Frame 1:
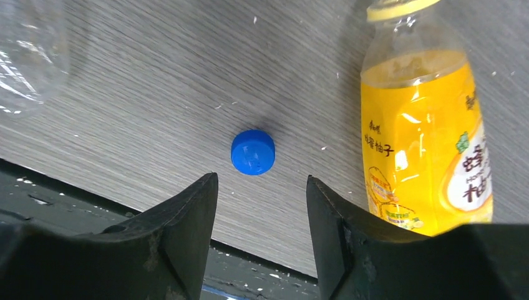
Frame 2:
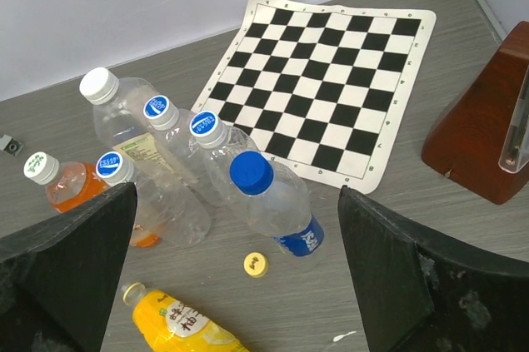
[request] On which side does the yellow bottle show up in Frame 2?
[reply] Left.
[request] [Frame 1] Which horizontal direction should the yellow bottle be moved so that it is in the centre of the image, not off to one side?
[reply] Left.
